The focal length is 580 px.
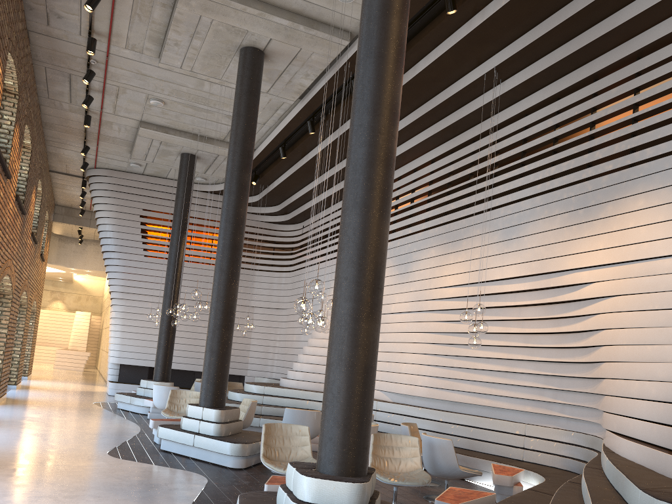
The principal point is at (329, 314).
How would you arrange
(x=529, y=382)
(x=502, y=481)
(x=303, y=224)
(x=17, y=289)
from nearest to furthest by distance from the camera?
(x=502, y=481), (x=529, y=382), (x=17, y=289), (x=303, y=224)

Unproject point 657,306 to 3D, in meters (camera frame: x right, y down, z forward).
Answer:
(3.28, -0.08, 5.77)

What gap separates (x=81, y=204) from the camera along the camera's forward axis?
62.7 ft

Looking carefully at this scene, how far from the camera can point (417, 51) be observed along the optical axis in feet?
26.6

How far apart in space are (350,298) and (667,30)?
4.77m

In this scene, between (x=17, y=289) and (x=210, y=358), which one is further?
(x=17, y=289)

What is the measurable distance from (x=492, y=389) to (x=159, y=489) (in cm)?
497

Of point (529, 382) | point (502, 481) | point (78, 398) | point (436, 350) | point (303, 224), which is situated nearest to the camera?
point (502, 481)

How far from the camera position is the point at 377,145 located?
425 cm

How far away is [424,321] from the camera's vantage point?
9.73 m

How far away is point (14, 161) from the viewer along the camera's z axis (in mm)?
9628

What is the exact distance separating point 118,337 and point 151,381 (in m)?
4.73

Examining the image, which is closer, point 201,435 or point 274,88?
point 201,435

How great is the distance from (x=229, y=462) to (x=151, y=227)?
10.3 meters

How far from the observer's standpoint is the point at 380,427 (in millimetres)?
10199

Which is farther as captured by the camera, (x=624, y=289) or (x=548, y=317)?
(x=548, y=317)

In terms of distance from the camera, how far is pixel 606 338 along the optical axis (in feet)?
20.9

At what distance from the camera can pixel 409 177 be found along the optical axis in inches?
432

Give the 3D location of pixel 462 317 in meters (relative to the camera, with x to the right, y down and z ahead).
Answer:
(1.73, 0.04, 7.51)

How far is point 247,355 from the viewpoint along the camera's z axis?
16453mm

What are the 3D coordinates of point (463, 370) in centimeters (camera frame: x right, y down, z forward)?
(209, 87, 902)

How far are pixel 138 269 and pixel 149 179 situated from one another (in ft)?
8.20

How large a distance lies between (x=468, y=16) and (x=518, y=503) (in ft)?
19.0
